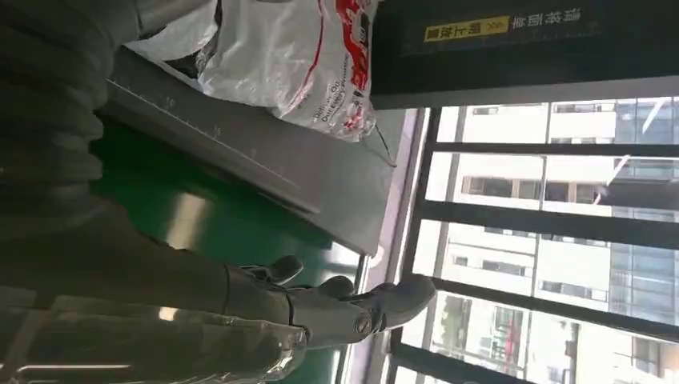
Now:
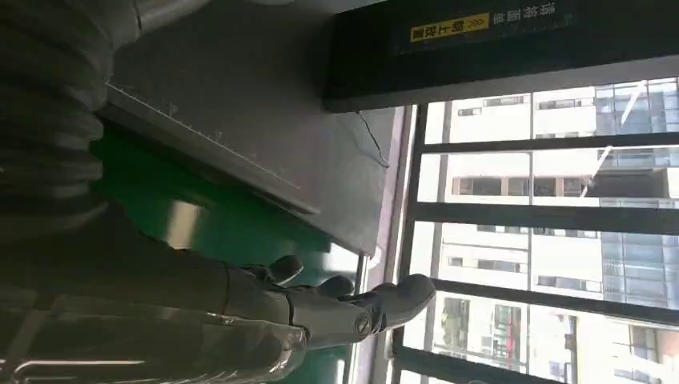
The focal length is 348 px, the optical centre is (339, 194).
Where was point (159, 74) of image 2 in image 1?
[157, 67]
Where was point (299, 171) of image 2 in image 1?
[301, 170]
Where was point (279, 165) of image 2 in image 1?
[281, 163]
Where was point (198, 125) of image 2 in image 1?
[196, 121]
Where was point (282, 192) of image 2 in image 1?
[282, 191]
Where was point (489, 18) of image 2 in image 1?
[509, 22]
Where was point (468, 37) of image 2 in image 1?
[485, 40]
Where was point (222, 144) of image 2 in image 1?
[221, 141]
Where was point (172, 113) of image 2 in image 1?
[169, 107]
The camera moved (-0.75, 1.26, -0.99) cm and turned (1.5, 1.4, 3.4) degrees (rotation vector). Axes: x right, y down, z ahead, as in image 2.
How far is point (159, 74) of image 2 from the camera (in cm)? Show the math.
Same point in image 1: (157, 67)
Lens distortion: small
Without the rotation = (157, 67) rotated by (-1.5, -1.4, -3.4) degrees = (141, 87)
Parallax in x = 141 - 159 = -18 px
Pixels from centre = 141 - 339 = -198 px
Depth = (focal length * move right - pixels from centre * move ahead) / parallax = (348 * (-0.75) - (-198) * (-0.99)) / (-18) = (-261 - 196.02) / (-18) = -457.02 / (-18) = 25.4 cm
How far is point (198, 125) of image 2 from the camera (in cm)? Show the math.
Same point in image 1: (196, 121)
Lens distortion: small
Without the rotation = (196, 121) rotated by (-1.5, -1.4, -3.4) degrees = (183, 139)
Parallax in x = 183 - 198 = -15 px
Pixels from centre = 183 - 339 = -156 px
Depth = (focal length * move right - pixels from centre * move ahead) / parallax = (348 * (-0.75) - (-156) * (-0.99)) / (-15) = (-261 - 154.44) / (-15) = -415.44 / (-15) = 27.7 cm
